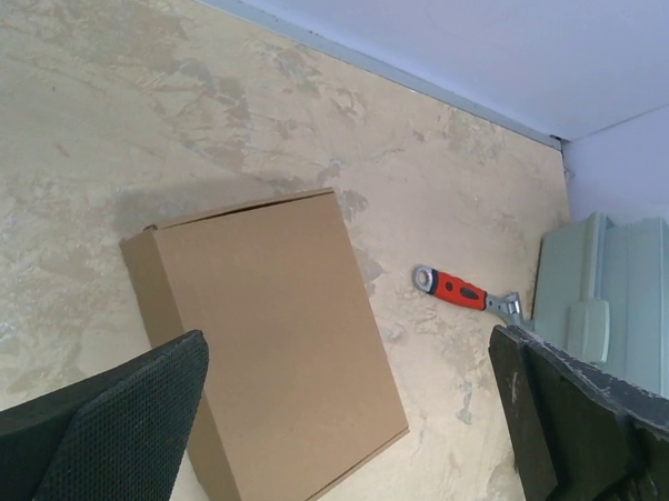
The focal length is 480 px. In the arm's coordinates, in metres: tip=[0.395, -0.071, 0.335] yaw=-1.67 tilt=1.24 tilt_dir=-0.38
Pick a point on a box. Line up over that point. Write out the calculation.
Box: pixel (246, 274)
Going straight down, the gripper lands at: (123, 372)
Error right in the picture: about 0.069 m
Error up in the picture: about 0.080 m
Picture right, in the arm's axes = (cos(yaw), sin(yaw)) = (cos(-1.67), sin(-1.67)) = (-0.099, -0.995)
Picture up, in the arm's axes = (-sin(yaw), cos(yaw)) = (0.995, -0.099)
Move = error right * picture right + error up * picture up = 0.069 * (-0.099, -0.995) + 0.080 * (0.995, -0.099) = (0.073, -0.077) m
Target = tip + move = (0.395, -0.071) + (0.073, -0.077) = (0.468, -0.148) m
Distance to move = sqrt(0.073^2 + (-0.077)^2) = 0.106 m
Lined up already (within 0.02 m)? 0.106 >= 0.02, so no
